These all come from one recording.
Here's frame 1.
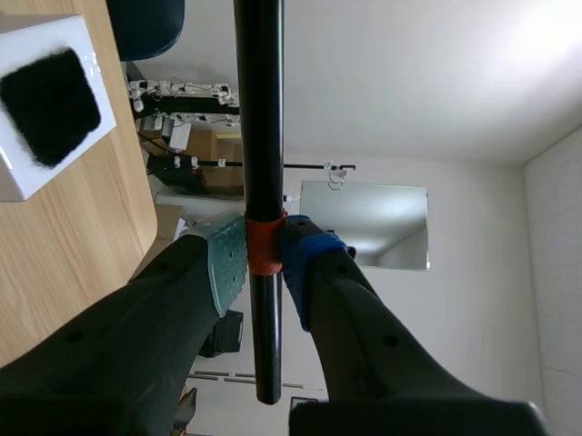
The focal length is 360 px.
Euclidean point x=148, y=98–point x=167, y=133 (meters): 0.26
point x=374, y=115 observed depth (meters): 2.12
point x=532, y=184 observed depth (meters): 2.47
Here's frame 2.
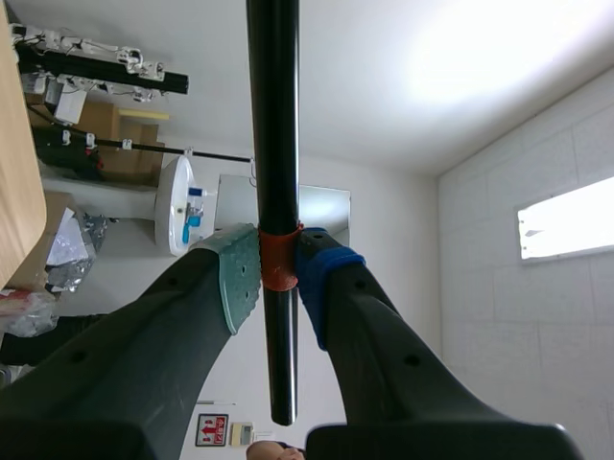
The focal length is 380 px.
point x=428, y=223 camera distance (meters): 2.82
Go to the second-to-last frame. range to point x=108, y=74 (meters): 0.51
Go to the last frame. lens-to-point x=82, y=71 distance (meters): 1.58
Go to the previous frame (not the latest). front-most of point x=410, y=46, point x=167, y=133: point x=410, y=46
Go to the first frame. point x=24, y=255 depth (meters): 0.38
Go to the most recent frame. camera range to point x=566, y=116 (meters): 1.80
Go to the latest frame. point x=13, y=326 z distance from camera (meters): 1.68
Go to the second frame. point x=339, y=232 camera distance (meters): 2.67
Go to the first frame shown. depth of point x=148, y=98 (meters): 1.86
